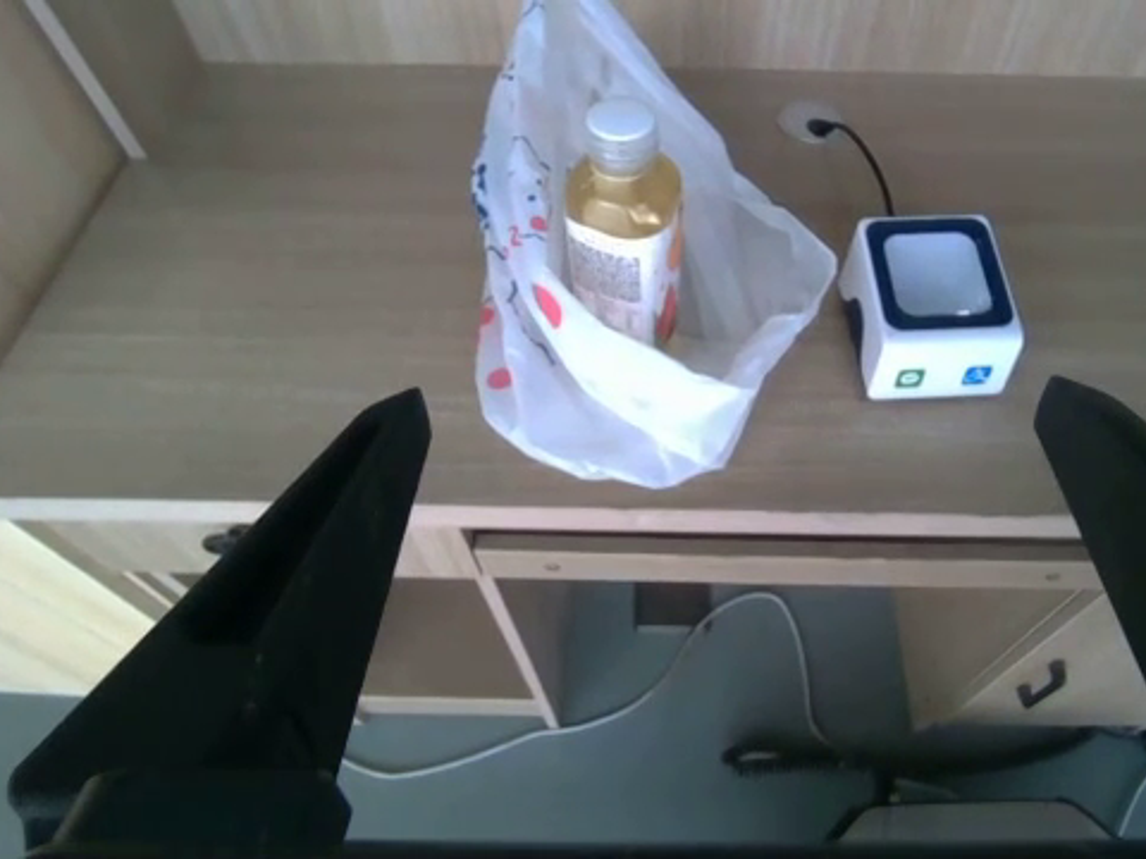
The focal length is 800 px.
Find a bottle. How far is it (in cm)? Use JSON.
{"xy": [621, 182], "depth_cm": 38.1}
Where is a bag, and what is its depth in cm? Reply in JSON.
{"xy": [621, 409], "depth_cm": 40.5}
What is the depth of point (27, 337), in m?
0.505
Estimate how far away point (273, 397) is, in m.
0.478
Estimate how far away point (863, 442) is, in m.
0.457
